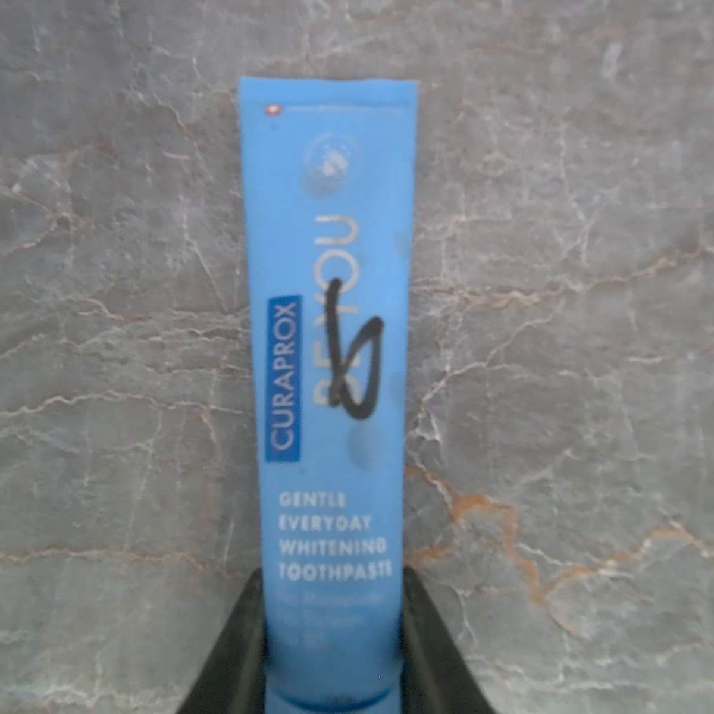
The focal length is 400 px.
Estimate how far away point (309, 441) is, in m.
0.080
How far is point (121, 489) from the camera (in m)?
0.104
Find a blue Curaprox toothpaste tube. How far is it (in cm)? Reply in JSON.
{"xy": [329, 135], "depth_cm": 9.5}
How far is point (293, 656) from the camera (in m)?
0.074
